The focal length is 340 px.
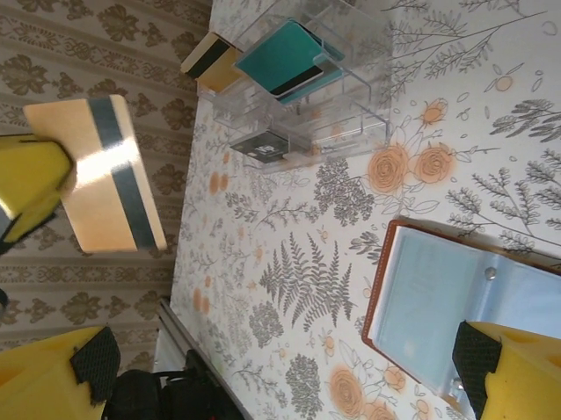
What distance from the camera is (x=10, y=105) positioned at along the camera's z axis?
1.919 ft

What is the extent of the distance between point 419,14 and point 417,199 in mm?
148

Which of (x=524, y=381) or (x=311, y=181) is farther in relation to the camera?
(x=311, y=181)

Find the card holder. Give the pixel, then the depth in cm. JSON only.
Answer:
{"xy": [440, 293], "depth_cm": 22.1}

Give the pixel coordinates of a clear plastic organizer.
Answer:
(351, 113)

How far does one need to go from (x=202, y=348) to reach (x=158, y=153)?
406 mm

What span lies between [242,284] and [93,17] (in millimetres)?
569

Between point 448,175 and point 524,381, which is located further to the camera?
point 448,175

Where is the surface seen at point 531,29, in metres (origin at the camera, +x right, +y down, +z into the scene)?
(0.149, -0.107, 0.201)

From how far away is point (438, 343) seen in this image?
217 mm

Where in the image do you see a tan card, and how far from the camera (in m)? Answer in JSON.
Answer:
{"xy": [210, 56], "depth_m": 0.336}

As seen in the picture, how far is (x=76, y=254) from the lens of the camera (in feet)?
2.193

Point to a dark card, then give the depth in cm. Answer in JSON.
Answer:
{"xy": [263, 148], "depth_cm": 37.9}

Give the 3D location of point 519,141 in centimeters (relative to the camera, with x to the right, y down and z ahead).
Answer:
(14.2, -4.1, 20.0)

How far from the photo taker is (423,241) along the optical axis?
9.31 inches

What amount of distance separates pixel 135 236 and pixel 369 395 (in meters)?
0.218

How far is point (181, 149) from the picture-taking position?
0.750 meters

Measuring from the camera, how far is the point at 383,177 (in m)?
0.282

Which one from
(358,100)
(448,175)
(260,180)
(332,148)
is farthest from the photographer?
(260,180)

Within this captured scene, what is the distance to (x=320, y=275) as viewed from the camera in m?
0.335

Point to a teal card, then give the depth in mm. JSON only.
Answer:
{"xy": [280, 56], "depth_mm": 270}

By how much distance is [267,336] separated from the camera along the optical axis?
1.321ft
